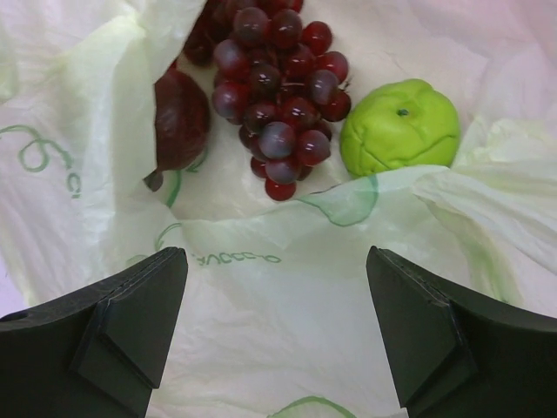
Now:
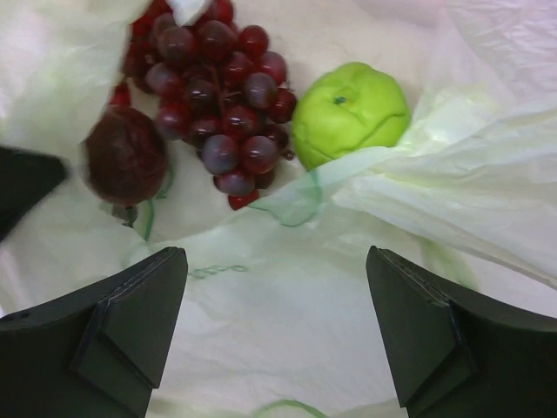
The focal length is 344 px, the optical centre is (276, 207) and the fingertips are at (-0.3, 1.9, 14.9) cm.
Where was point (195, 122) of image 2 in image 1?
[255, 105]
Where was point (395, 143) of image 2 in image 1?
[449, 162]
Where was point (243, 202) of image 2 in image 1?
[281, 190]
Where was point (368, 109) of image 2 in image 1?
[428, 126]
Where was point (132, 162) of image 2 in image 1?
[180, 131]
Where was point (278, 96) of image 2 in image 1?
[337, 95]
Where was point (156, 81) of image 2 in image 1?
[223, 57]
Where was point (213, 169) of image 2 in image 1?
[268, 154]
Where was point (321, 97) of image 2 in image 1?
[386, 106]
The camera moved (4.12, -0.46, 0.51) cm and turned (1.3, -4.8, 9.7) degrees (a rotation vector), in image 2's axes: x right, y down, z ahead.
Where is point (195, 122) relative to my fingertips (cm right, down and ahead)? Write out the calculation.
Same point in image 1: (255, 105)
Lens distortion: small
With the camera's turn undone = (255, 105) rotated by (-1.3, 4.8, -9.7) degrees = (268, 116)
Parallax in x = 268 - 195 = 73 px
Pixels from centre = 268 - 276 = -8 px
Depth = (focal length * move right - pixels from centre * move ahead) / parallax = (344 * 4.12 - (-8) * 0.51) / 73 = (1417.28 - (-4.08)) / 73 = 1421.36 / 73 = 19.5 cm
Right of the camera = (x - centre x) * depth / focal length = (195 - 276) * 19.5 / 344 = -4.6 cm
Down from the camera = (y - centre y) * depth / focal length = (122 - 207) * 19.5 / 344 = -4.8 cm
From the fingertips = (right, down, depth) - fingertips = (-4.6, -4.8, 19.5) - (-0.3, 1.9, 14.9) = (-4.3, -6.7, 4.6) cm
Between the fingers? no
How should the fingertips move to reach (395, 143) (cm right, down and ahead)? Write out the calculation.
Same point in image 1: (449, 162)
Lens distortion: small
With the camera's turn undone = (449, 162) rotated by (-1.3, 4.8, -9.7) degrees = (476, 136)
Parallax in x = 476 - 395 = 81 px
Pixels from centre = 476 - 276 = 200 px
Depth = (focal length * move right - pixels from centre * move ahead) / parallax = (344 * 4.12 - 200 * 0.51) / 81 = (1417.28 - 102) / 81 = 1315.28 / 81 = 16.2 cm
Right of the camera = (x - centre x) * depth / focal length = (395 - 276) * 16.2 / 344 = 5.6 cm
Down from the camera = (y - centre y) * depth / focal length = (143 - 207) * 16.2 / 344 = -3.0 cm
From the fingertips = (right, down, depth) - fingertips = (5.6, -3.0, 16.2) - (-0.3, 1.9, 14.9) = (5.9, -4.9, 1.3) cm
Between the fingers? no
